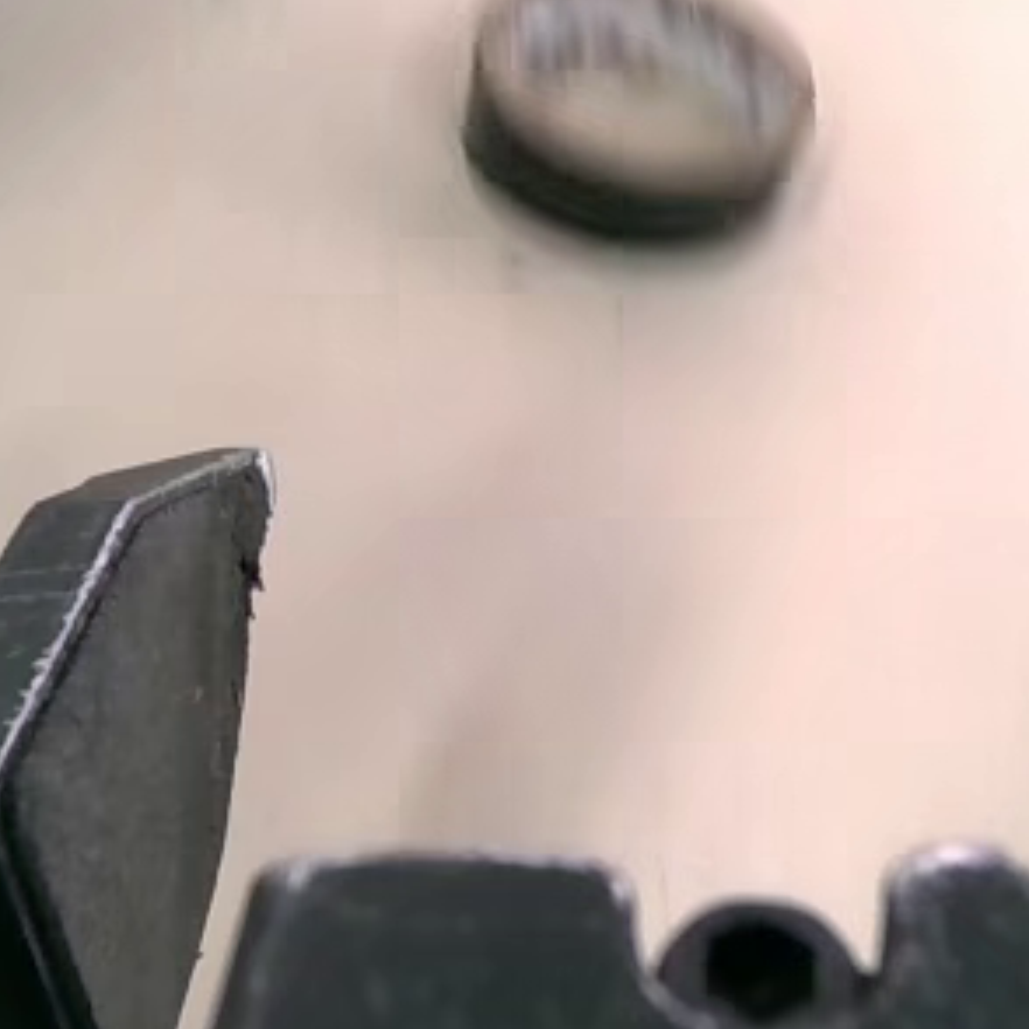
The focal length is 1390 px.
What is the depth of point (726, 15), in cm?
22.0
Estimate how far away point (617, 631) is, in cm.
15.8
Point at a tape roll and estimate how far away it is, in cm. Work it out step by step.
Pixel: (631, 89)
Edges: (472, 57), (805, 140)
Apparent span = √((805 - 472)² + (140 - 57)²) = 343 px
True span ≈ 5.1 cm
Depth = focal length · true span / apparent span = 1390 · 5.1 / 343 = 20.7 cm
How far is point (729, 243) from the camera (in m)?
0.210
